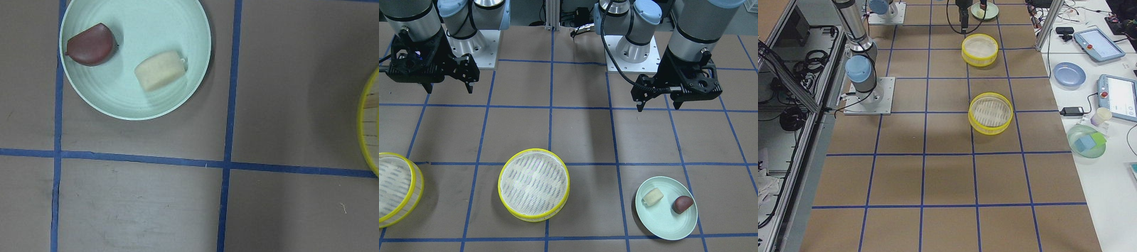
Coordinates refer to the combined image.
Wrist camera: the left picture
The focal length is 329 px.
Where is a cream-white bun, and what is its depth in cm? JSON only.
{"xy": [160, 71], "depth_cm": 42.1}
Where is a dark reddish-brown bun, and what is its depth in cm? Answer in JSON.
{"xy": [92, 44], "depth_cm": 41.7}
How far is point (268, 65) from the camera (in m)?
0.450
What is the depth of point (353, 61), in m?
0.447
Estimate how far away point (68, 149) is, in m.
0.465
